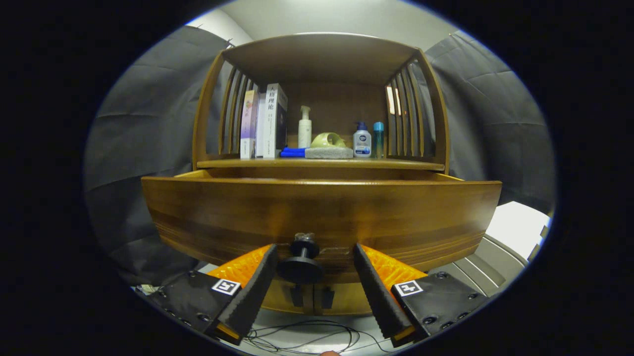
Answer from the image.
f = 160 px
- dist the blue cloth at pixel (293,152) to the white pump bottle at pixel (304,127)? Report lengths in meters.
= 0.119
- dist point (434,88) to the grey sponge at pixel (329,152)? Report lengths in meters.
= 0.306
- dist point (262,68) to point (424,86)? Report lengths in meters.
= 1.333
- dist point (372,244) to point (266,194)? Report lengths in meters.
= 0.117
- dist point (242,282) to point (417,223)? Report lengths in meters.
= 0.164
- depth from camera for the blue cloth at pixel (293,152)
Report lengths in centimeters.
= 44.9
